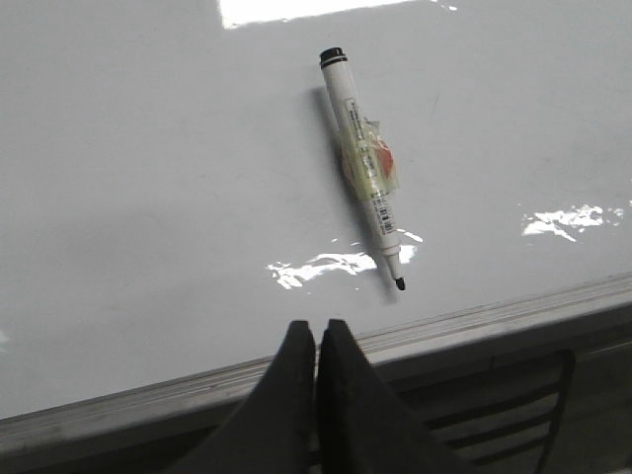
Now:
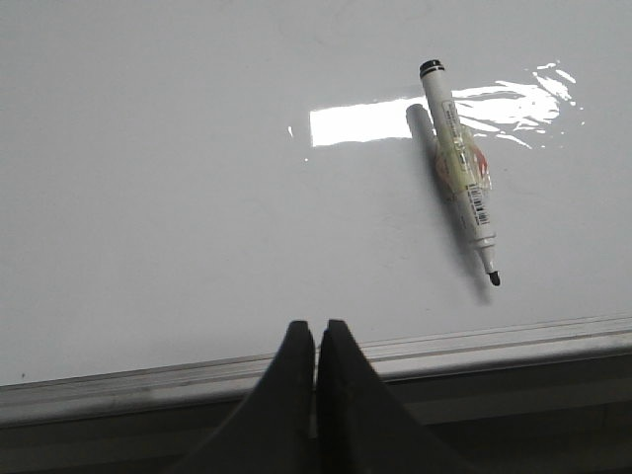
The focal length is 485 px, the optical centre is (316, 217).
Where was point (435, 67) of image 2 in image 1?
[338, 58]
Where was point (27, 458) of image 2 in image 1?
out of view
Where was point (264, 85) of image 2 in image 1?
[144, 73]
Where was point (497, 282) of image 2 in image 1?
[402, 287]
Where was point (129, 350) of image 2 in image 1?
[33, 389]
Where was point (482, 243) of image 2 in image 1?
[388, 252]
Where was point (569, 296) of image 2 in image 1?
[469, 287]
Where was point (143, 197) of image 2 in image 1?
[19, 221]
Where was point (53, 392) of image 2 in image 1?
out of view
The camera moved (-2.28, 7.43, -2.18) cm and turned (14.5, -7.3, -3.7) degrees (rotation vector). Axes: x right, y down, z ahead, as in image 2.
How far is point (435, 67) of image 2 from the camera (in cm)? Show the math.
Same point in image 1: (338, 58)
Lens distortion: small
With the camera's turn undone = (338, 58) rotated by (-14.5, 7.3, 3.7) degrees = (404, 188)
Shift in y = 188 - 67 = 121 px
Pixels from centre = 188 - 217 = -29 px
Depth = (focal length × move down - pixels from centre × move ahead) / shift = (485 × 7.43 - (-29) × (-2.18)) / 121 = (3603.55 - 63.22) / 121 = 3540.33 / 121 = 29.3 cm
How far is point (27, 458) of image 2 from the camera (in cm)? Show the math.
Same point in image 1: out of view, so can't triangulate
Depth by eye ≈ 25.9 cm
